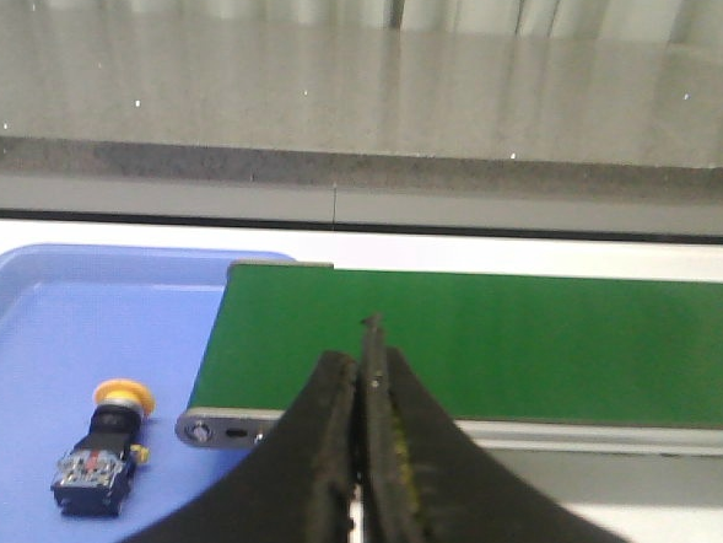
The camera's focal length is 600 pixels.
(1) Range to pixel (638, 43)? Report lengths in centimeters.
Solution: 109.8 cm
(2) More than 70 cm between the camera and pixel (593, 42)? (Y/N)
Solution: Y
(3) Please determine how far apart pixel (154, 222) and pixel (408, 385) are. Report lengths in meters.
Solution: 0.585 m
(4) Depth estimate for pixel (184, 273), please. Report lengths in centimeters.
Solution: 53.1 cm
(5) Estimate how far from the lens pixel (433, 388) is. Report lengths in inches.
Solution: 14.3 in
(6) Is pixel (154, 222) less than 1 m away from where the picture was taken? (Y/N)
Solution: Y
